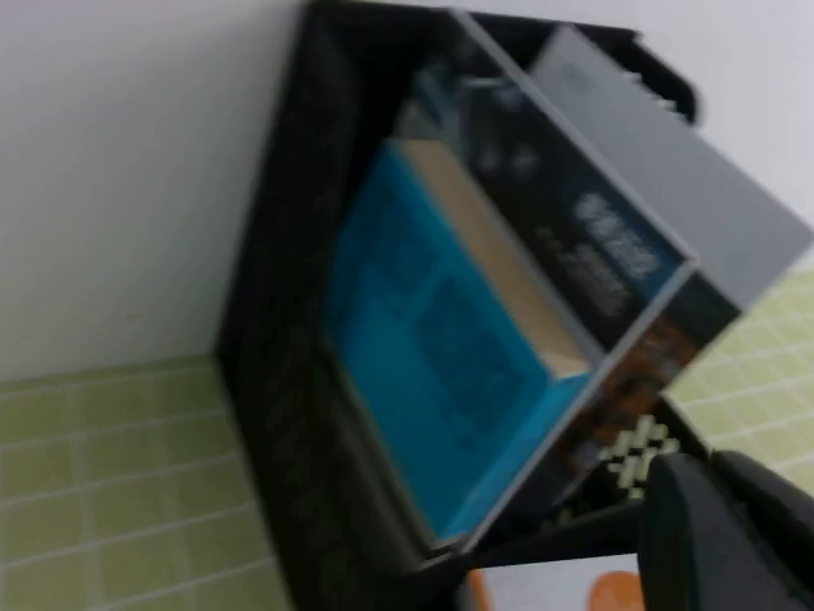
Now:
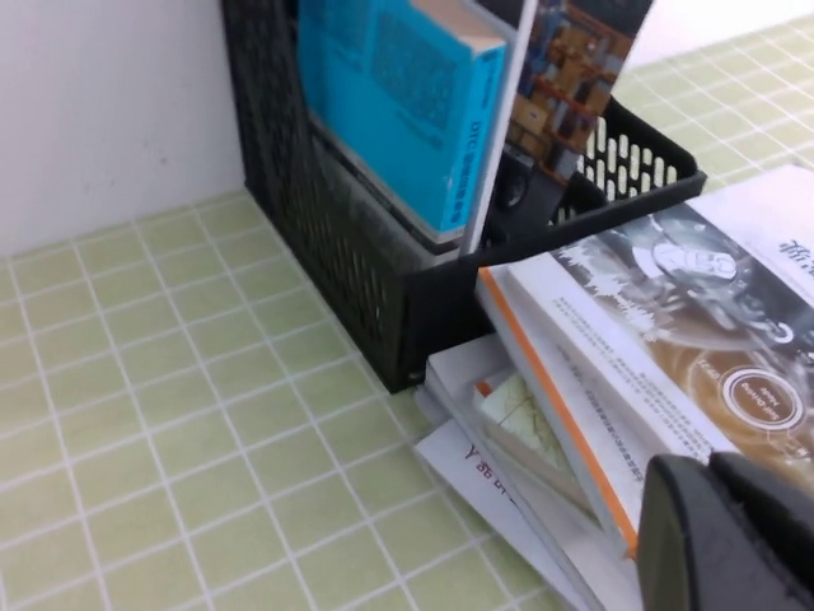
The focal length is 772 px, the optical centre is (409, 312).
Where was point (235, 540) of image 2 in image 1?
out of view
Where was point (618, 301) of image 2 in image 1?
out of view
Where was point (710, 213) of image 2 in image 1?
hidden
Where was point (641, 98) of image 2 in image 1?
hidden
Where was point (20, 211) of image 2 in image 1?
out of view
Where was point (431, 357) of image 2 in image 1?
out of view
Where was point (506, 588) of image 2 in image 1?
out of view
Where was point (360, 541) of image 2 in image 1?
out of view
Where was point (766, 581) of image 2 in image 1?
on the gripper
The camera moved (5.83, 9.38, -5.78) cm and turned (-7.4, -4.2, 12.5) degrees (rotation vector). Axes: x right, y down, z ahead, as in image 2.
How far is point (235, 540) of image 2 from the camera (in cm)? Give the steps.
In image 1: out of view, so can't triangulate
Estimated depth: about 43.8 cm
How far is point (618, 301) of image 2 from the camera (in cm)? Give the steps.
In image 1: out of view, so can't triangulate
Estimated depth: about 43.5 cm
